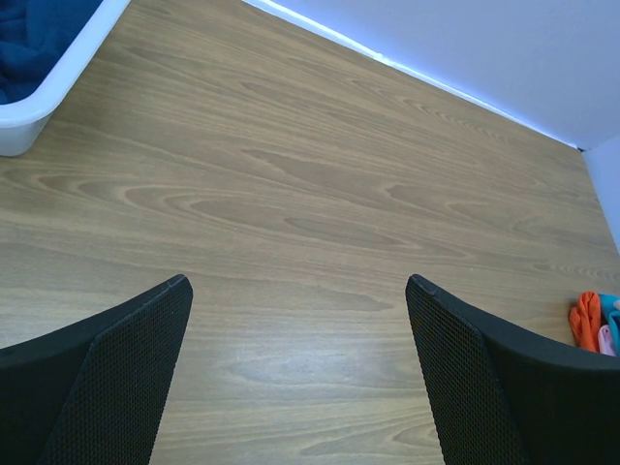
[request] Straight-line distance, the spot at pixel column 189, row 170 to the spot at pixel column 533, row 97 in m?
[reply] about 0.65 m
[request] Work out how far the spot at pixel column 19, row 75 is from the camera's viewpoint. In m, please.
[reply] about 0.27 m
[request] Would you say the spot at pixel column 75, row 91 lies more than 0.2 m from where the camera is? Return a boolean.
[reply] true
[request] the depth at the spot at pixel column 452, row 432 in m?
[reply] about 0.10 m
